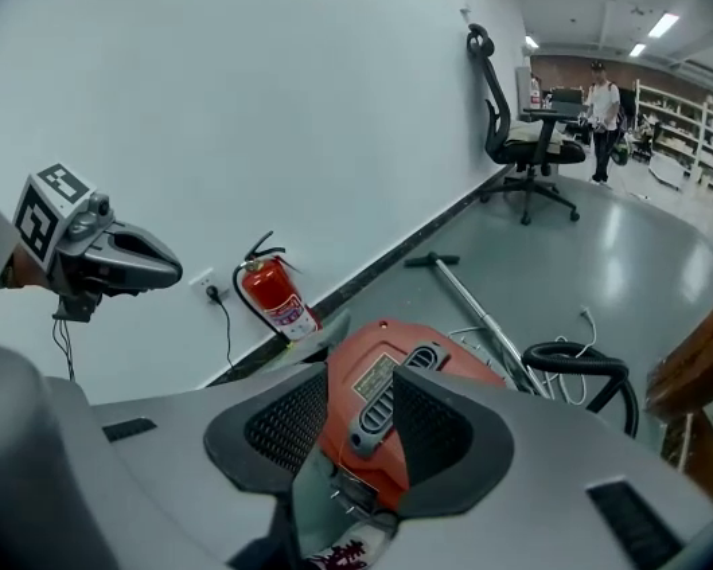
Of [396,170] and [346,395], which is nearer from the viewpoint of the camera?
[346,395]

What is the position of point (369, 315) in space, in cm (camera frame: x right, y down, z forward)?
(5.3, 12.7, 84.6)

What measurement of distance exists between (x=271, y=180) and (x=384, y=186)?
0.461 meters

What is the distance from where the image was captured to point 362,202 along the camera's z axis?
0.757 m

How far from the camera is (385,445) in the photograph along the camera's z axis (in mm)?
179

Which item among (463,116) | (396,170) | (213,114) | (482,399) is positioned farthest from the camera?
(463,116)

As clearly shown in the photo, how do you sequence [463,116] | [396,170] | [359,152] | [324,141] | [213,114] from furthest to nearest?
[463,116] > [396,170] > [359,152] > [324,141] > [213,114]

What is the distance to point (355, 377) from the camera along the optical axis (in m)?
0.243

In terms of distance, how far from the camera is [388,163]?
2.422ft

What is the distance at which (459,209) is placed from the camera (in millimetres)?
1202

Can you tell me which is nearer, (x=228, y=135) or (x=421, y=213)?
(x=228, y=135)

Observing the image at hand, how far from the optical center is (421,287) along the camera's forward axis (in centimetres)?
87.5

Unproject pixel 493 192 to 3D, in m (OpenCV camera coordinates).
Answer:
(1.071, -0.699, 1.307)

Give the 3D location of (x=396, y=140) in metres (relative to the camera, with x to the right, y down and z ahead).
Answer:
(0.165, -0.593, 0.707)

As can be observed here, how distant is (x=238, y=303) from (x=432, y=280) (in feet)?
2.582

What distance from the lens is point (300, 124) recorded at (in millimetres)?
491

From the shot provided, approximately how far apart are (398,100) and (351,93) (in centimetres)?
23.6

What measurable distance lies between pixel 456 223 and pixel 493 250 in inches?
12.59

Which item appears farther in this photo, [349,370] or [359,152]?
[359,152]

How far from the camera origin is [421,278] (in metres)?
0.905

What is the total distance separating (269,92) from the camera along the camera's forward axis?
39.4cm

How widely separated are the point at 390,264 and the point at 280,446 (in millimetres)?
969

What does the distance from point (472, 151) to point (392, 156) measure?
0.770 meters
